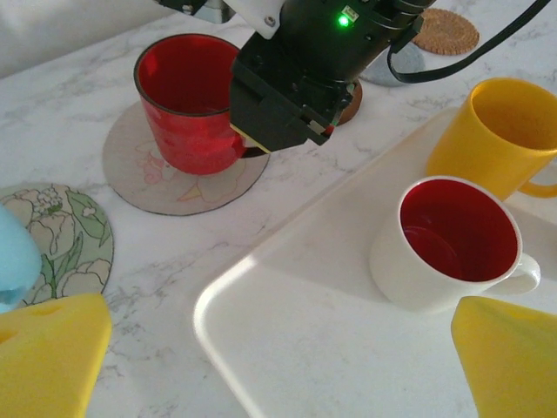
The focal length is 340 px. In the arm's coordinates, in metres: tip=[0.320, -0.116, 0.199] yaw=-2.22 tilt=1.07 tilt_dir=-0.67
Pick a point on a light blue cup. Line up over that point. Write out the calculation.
Light blue cup: pixel (20, 254)
Going straight down, the gripper lands at: (272, 378)
Offset right in the picture ≈ -0.193 m
Offset up in the picture ≈ 0.077 m
Picture right, in the arm's axes = (cos(yaw), sin(yaw)) = (cos(-2.22), sin(-2.22)) = (-0.605, -0.797)
Picture up, in the arm's axes = (-sin(yaw), cos(yaw)) = (0.797, -0.605)
Move = offset right × picture right + offset up × picture up = -0.193 × (-0.605, -0.797) + 0.077 × (0.797, -0.605) = (0.178, 0.107) m
Target = tip + move = (0.320, -0.116) + (0.178, 0.107) = (0.498, -0.009) m
Distance to move = √(0.178² + 0.107²) = 0.208 m
Lined up to begin with (within 0.02 m)? 0.208 ≥ 0.02, so no
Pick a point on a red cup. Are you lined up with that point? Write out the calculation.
Red cup: pixel (183, 74)
Going straight down, the gripper lands at: (272, 378)
Offset right in the picture ≈ -0.085 m
Offset up in the picture ≈ 0.233 m
Picture right, in the arm's axes = (cos(yaw), sin(yaw)) = (cos(-2.22), sin(-2.22)) = (-0.605, -0.797)
Picture up, in the arm's axes = (-sin(yaw), cos(yaw)) = (0.797, -0.605)
Move = offset right × picture right + offset up × picture up = -0.085 × (-0.605, -0.797) + 0.233 × (0.797, -0.605) = (0.237, -0.073) m
Target = tip + move = (0.320, -0.116) + (0.237, -0.073) = (0.557, -0.189) m
Distance to move = √(0.237² + (-0.073)²) = 0.248 m
Lined up (within 0.02 m)? 0.248 ≥ 0.02, so no
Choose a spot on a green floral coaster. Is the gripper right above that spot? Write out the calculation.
Green floral coaster: pixel (68, 226)
Going straight down, the gripper lands at: (272, 378)
Offset right in the picture ≈ -0.190 m
Offset up in the picture ≈ 0.122 m
Picture right, in the arm's axes = (cos(yaw), sin(yaw)) = (cos(-2.22), sin(-2.22)) = (-0.605, -0.797)
Picture up, in the arm's axes = (-sin(yaw), cos(yaw)) = (0.797, -0.605)
Move = offset right × picture right + offset up × picture up = -0.190 × (-0.605, -0.797) + 0.122 × (0.797, -0.605) = (0.212, 0.078) m
Target = tip + move = (0.320, -0.116) + (0.212, 0.078) = (0.532, -0.038) m
Distance to move = √(0.212² + 0.078²) = 0.226 m
Lined up (within 0.02 m)? 0.226 ≥ 0.02, so no
